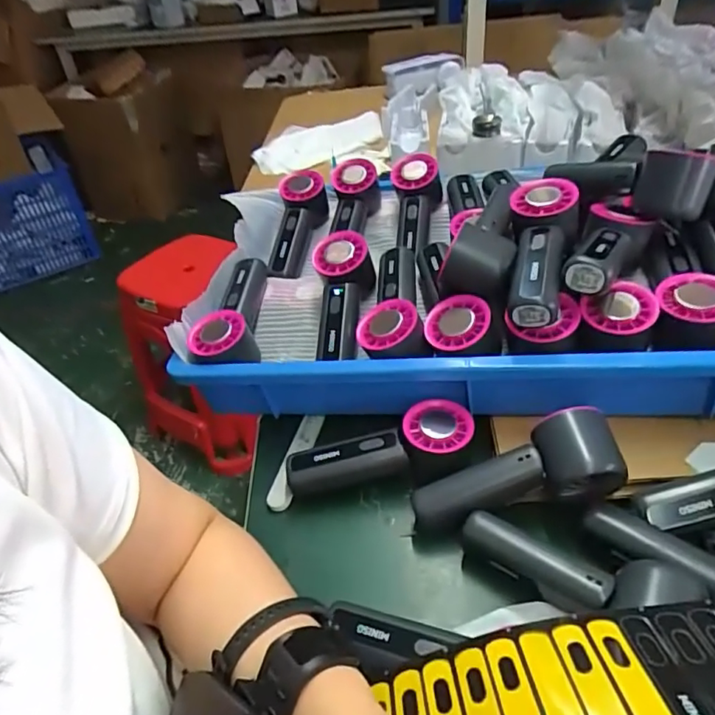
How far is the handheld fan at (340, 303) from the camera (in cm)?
54.6
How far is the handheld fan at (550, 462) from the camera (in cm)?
41.4
